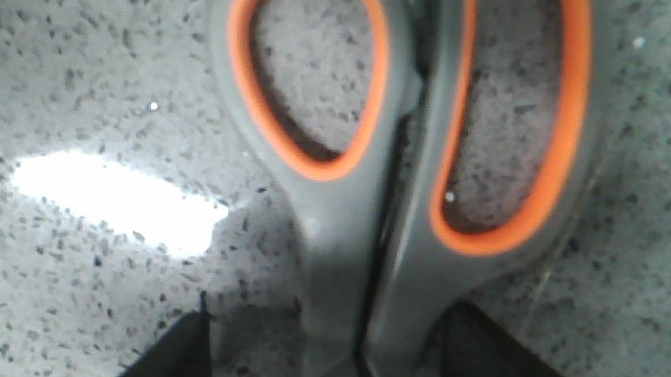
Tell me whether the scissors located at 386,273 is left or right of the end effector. For the scissors located at 386,273, it's right.
